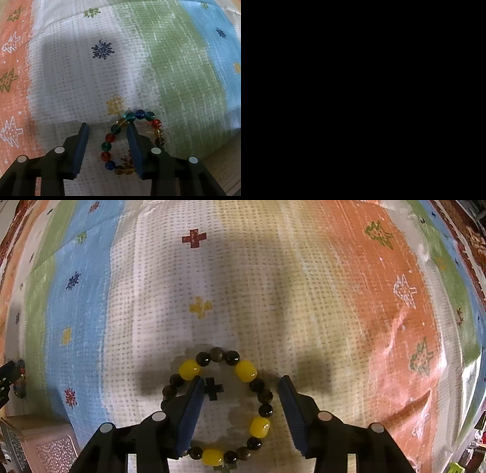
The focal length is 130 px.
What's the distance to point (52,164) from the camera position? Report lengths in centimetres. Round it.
6 cm
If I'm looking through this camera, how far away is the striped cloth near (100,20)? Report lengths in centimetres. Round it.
13 cm
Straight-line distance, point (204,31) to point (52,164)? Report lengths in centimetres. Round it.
23 cm
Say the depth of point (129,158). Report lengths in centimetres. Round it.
12 cm
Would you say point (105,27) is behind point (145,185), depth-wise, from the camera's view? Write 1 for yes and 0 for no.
1
